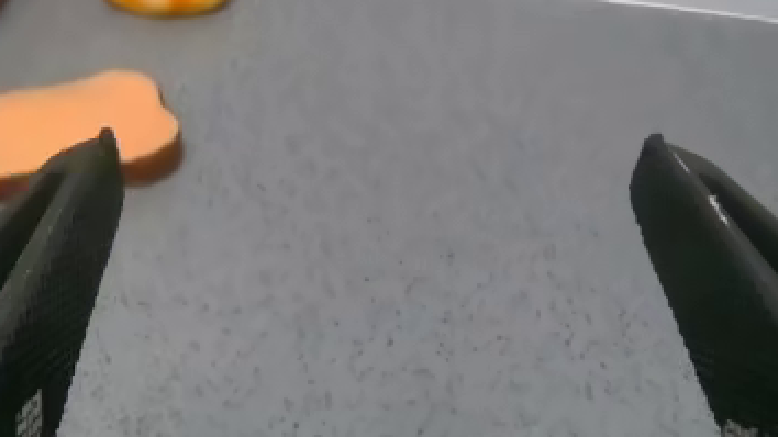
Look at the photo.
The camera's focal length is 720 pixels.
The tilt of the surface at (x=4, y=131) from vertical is 87°.
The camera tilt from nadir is 48°.
